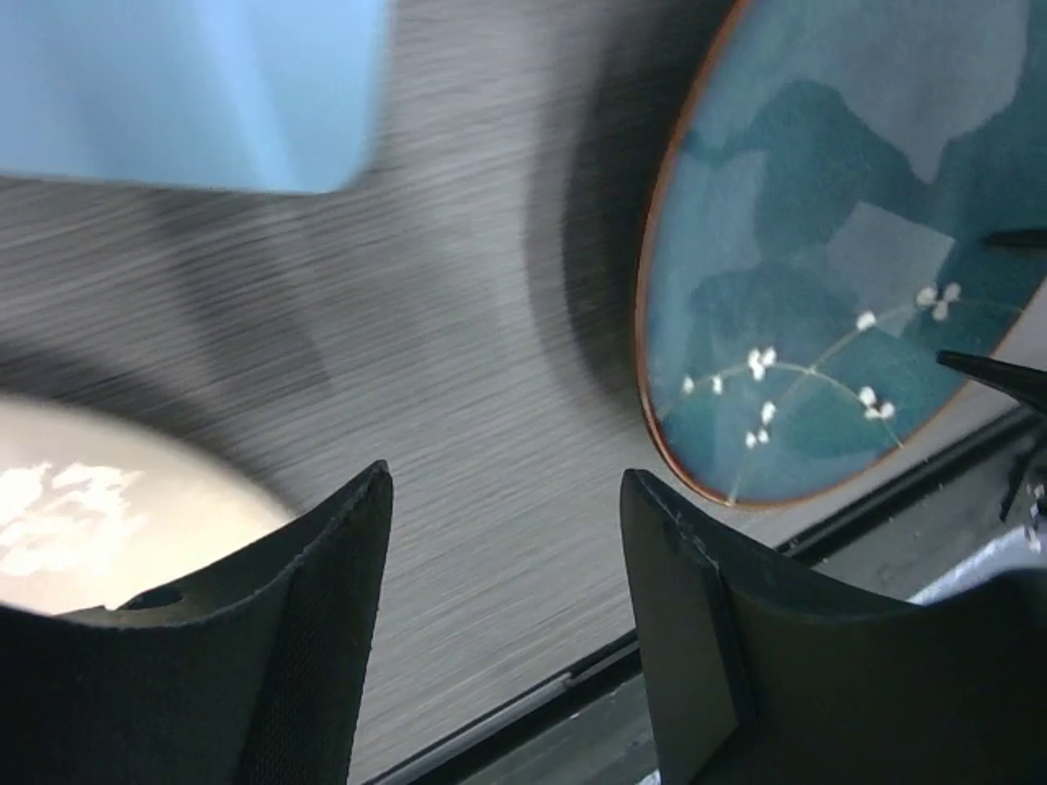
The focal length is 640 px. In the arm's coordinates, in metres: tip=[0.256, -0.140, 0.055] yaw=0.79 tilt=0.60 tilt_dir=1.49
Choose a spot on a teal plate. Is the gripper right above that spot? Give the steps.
Teal plate: at (859, 138)
Where the gripper would land: (438, 392)
Gap right in the picture ≈ 0.145 m
Gap up in the picture ≈ 0.062 m
Picture right, in the arm's axes = (cos(yaw), sin(yaw)) = (cos(0.79), sin(0.79)) = (0.704, 0.710)
Picture up, in the arm's axes = (-sin(yaw), cos(yaw)) = (-0.710, 0.704)
Move = gap right · picture right + gap up · picture up = 0.145 · (0.704, 0.710) + 0.062 · (-0.710, 0.704) = (0.058, 0.147) m
Target = tip + move = (0.256, -0.140) + (0.058, 0.147) = (0.314, 0.007) m
Distance to move = √(0.058² + 0.147²) = 0.158 m
Lined up (within 0.02 m)? 0.158 ≥ 0.02, so no
